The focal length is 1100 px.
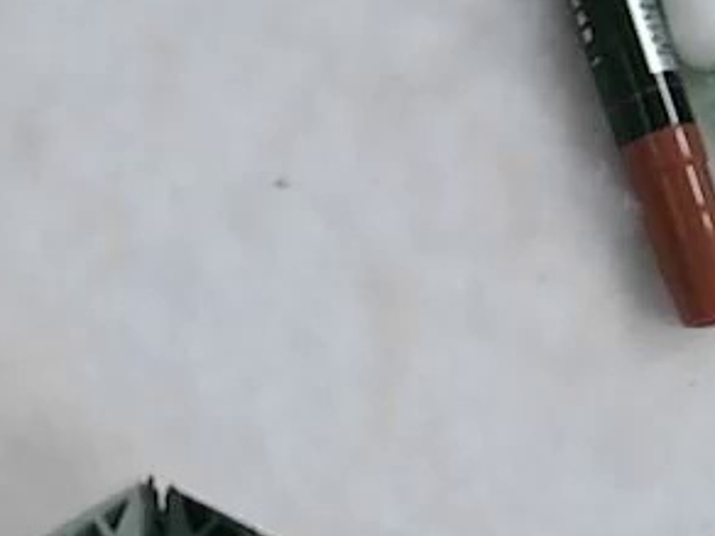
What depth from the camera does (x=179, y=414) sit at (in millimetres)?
143

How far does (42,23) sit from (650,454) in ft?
0.33

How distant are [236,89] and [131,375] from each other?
0.139ft

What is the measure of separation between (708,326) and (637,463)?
0.02 m

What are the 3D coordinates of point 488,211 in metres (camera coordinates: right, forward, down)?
(0.018, 0.153, -0.008)

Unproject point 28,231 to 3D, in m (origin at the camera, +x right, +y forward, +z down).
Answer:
(-0.045, 0.147, -0.005)

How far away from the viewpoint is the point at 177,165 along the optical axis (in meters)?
0.15

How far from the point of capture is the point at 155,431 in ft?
0.47

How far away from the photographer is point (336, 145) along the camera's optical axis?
153 mm

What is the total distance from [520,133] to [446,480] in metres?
0.05

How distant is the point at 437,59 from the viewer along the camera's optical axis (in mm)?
158

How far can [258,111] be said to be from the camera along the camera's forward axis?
154mm

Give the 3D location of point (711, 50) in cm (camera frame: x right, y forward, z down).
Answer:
(4.6, 15.4, -2.8)

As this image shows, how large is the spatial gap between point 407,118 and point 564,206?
0.02 m

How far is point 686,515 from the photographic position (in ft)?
0.48

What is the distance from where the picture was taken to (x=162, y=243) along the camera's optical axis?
0.486 feet

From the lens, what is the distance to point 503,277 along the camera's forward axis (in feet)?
0.50

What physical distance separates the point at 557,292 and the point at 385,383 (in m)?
0.03
